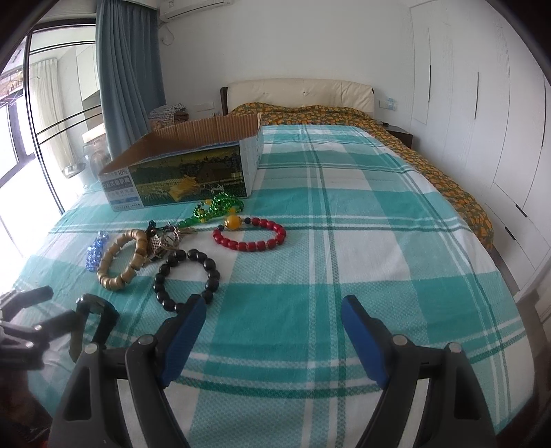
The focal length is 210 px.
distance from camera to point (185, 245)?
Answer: 0.232 m
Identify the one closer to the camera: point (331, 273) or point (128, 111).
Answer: Point (331, 273)
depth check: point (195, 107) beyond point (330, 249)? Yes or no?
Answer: Yes
